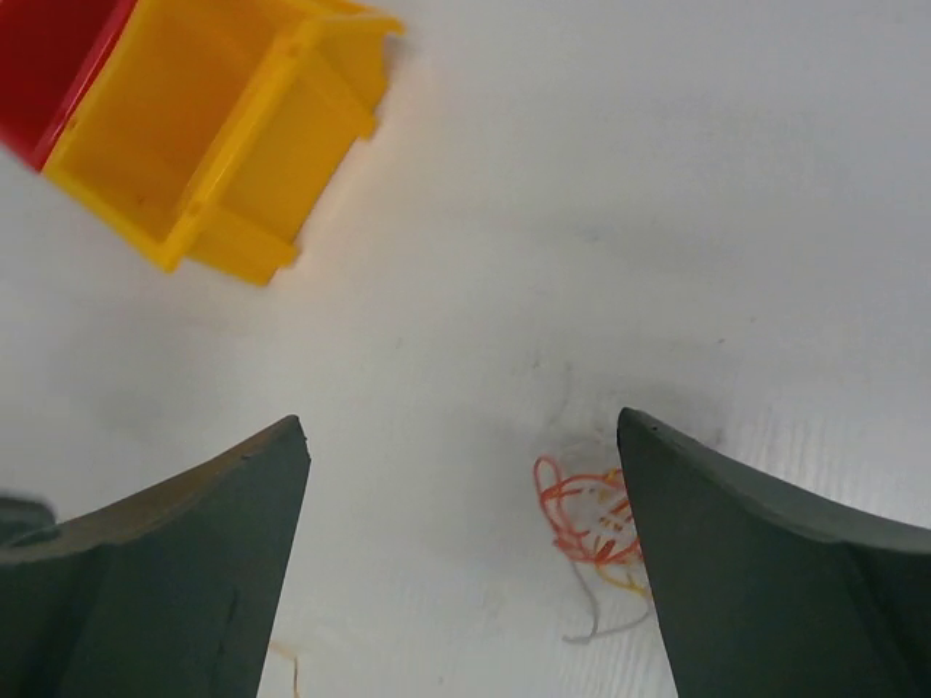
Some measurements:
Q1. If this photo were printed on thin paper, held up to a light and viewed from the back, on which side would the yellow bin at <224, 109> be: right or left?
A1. right

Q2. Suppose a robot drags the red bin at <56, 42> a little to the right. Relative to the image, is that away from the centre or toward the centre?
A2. toward the centre

